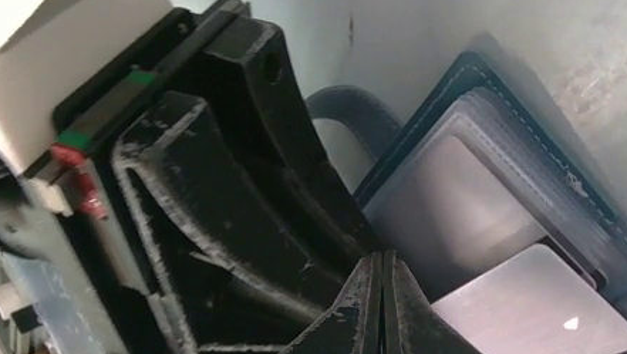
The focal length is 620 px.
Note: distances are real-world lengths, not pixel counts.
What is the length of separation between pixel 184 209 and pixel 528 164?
0.267 feet

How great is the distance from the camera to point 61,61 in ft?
0.445

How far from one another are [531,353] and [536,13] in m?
0.089

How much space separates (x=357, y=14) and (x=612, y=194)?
9.4cm

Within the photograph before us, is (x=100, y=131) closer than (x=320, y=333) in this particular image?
No

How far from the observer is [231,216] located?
0.147 metres

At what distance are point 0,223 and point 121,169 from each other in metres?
0.066

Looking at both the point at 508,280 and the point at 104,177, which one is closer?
the point at 104,177

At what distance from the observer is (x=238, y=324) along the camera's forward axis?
6.90 inches

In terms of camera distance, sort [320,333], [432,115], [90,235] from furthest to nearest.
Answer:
1. [432,115]
2. [90,235]
3. [320,333]

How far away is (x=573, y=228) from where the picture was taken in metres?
0.142

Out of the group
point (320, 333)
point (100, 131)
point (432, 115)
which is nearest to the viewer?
point (320, 333)

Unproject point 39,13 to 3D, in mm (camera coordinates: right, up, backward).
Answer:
(-49, 29, -118)

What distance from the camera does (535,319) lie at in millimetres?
154

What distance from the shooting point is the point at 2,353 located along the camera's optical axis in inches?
36.28

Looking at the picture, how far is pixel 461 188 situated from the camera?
16.1 centimetres

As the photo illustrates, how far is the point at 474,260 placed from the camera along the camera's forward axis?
16.8 cm

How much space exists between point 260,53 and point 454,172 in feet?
0.190

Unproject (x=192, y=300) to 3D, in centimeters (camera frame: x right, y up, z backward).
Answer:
(-3.1, -3.2, -16.2)

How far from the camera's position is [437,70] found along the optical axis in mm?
175

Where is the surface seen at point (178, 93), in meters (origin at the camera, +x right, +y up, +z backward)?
(-0.030, 0.019, -0.143)

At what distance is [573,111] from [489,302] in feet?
0.186

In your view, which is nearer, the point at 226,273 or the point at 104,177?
the point at 104,177
